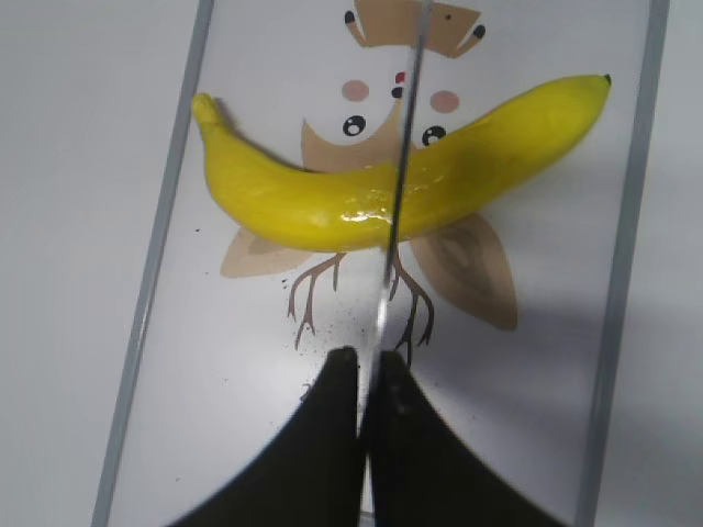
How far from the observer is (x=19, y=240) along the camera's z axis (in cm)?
28.8

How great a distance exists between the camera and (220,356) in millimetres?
264

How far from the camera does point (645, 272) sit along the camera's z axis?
0.800ft

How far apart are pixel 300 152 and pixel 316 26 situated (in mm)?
63

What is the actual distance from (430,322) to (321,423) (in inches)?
6.69

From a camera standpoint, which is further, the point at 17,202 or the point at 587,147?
the point at 17,202

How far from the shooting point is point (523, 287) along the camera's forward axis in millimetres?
247

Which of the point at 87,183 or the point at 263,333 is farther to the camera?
the point at 87,183

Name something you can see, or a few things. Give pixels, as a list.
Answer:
- blade (398,187)

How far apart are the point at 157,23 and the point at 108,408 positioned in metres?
0.200

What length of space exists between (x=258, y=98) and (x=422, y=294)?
0.127 m

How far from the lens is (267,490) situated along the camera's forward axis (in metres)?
0.068

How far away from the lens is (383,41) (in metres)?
0.264

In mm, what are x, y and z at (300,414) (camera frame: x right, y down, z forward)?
(-9, 28, 89)

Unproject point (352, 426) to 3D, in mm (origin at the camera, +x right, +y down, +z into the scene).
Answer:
(0, 30, 90)

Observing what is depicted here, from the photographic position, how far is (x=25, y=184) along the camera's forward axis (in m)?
0.289

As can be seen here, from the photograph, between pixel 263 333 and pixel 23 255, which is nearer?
pixel 263 333

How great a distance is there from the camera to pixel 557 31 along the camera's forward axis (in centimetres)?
25.3
